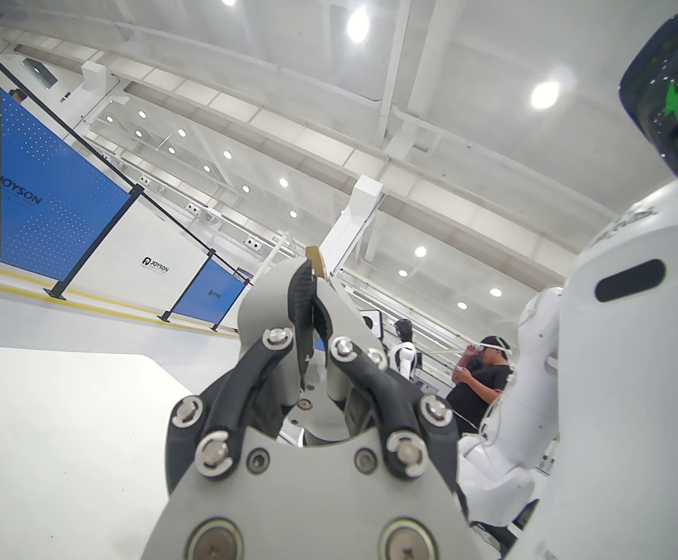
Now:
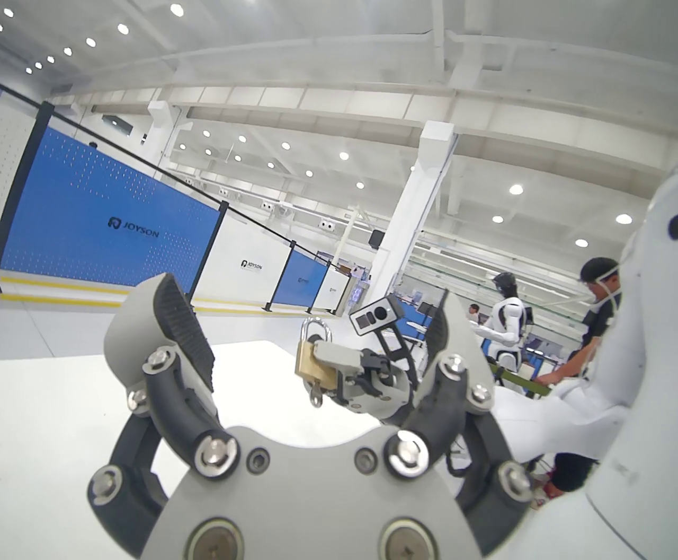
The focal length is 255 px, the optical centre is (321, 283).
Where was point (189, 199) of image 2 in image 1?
[99, 174]
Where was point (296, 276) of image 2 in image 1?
[207, 288]
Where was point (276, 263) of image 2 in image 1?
[187, 269]
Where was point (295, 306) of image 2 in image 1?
[199, 320]
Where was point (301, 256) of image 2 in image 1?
[217, 267]
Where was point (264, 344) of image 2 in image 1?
[138, 358]
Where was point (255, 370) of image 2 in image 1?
[114, 391]
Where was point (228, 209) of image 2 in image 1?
[142, 196]
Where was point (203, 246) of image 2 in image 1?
[97, 229]
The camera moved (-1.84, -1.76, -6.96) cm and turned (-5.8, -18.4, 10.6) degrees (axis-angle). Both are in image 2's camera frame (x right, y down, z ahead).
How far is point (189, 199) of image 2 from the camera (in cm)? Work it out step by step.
Same point in image 1: (99, 174)
Lens distortion: too large to triangulate
Depth by eye ~ 227.0 cm
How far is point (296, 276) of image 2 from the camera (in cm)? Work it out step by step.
Same point in image 1: (207, 288)
Lens distortion: small
Without the rotation = (207, 288) rotated by (5.8, 18.4, -10.6) degrees = (296, 275)
Shift in y = 275 - 276 = -1 px, too small to triangulate
Depth by eye ~ 434.7 cm
